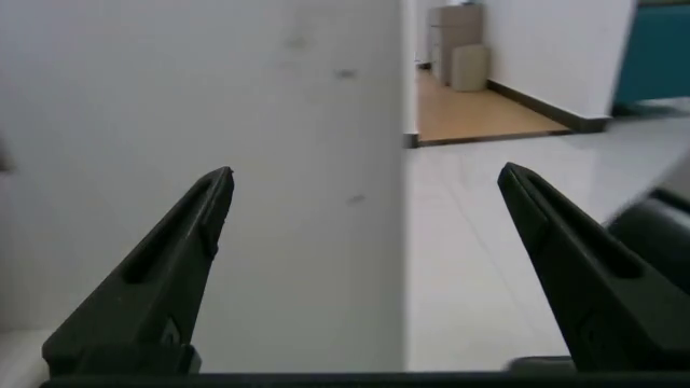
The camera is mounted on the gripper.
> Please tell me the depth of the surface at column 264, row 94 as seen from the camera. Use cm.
34.7cm
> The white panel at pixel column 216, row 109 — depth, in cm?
34.6cm
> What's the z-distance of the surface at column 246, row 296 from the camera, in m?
0.435m
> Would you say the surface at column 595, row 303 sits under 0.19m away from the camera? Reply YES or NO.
YES
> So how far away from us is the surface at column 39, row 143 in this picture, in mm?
335mm
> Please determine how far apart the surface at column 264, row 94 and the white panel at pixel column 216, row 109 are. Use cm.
5.0cm
